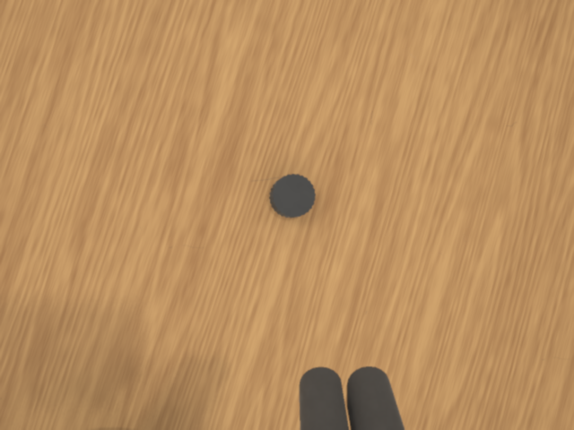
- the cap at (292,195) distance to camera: 0.276 m.
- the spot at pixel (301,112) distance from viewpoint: 0.292 m.
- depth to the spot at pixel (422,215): 0.302 m.
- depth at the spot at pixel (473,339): 0.304 m.
